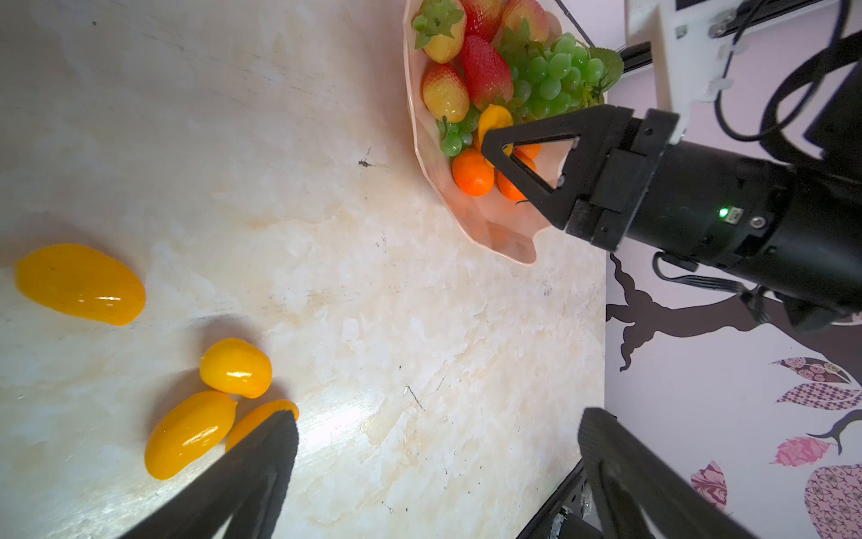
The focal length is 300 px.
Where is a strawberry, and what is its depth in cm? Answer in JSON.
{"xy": [486, 68], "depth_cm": 23.6}
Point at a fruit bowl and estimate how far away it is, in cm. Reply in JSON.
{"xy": [501, 223], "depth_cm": 30.2}
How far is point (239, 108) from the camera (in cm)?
17.1
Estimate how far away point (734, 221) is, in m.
0.147
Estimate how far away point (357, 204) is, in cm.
22.5
